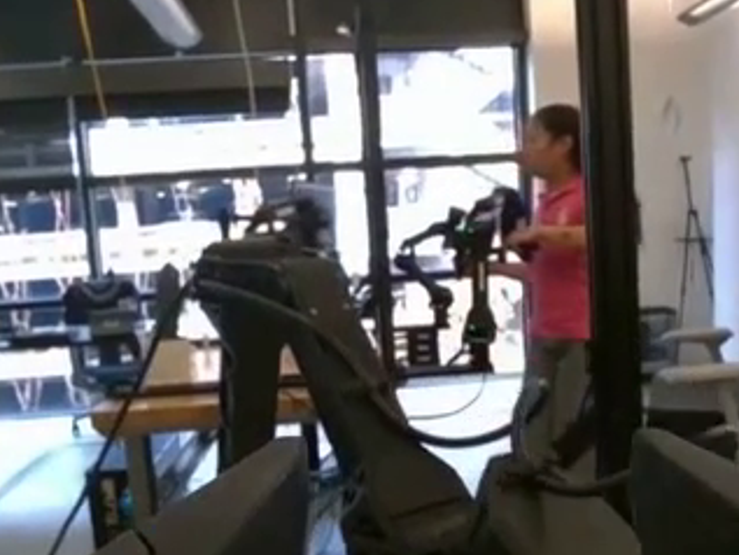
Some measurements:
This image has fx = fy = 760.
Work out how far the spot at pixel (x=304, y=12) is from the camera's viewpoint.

Approximately 4678 millimetres.

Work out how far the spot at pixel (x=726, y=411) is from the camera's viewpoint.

Approximately 2197 millimetres.

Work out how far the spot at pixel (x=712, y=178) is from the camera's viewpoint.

Approximately 4901 millimetres.

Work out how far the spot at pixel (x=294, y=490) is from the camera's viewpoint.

Approximately 93 millimetres.

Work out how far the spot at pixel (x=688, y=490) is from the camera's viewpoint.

Approximately 84 millimetres.

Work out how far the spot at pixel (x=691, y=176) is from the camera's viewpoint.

Approximately 4887 millimetres.

